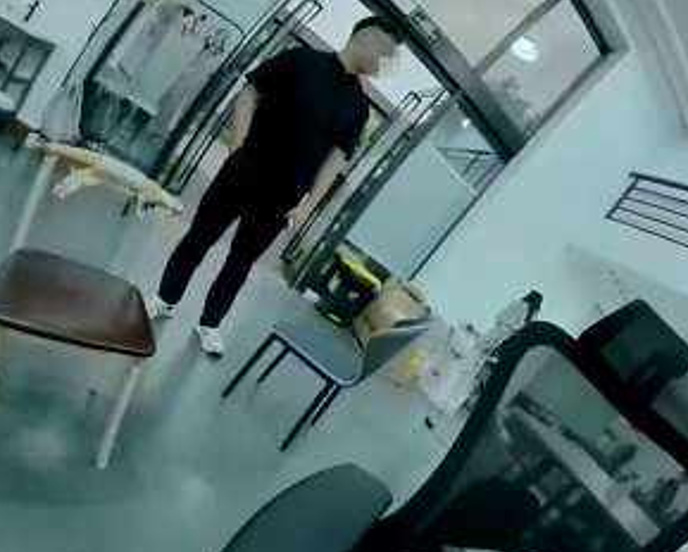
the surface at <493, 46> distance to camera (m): 3.40
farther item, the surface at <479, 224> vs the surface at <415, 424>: surface at <479, 224>
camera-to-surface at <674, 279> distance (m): 2.50
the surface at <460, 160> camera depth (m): 3.82
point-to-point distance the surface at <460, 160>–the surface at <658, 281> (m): 2.41
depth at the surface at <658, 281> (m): 2.67
